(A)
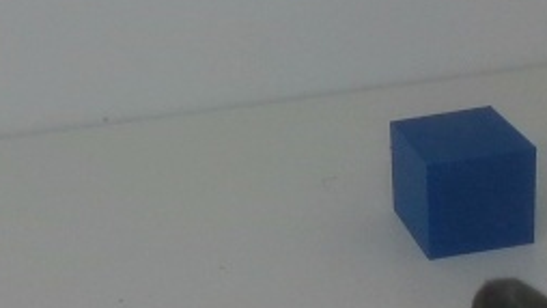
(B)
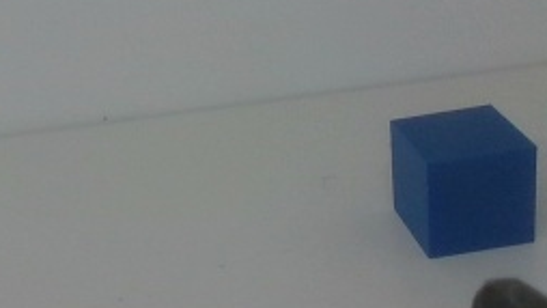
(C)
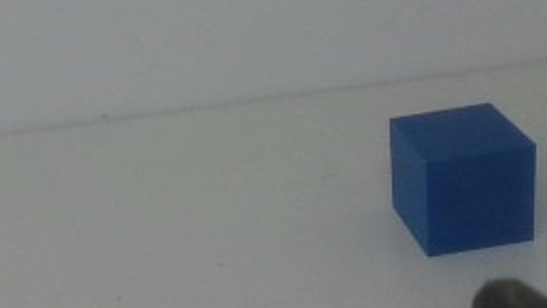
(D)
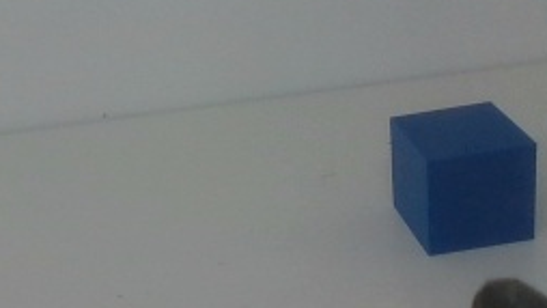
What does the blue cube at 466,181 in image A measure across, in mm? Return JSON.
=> {"value_mm": 66}
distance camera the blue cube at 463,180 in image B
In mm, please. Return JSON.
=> {"value_mm": 423}
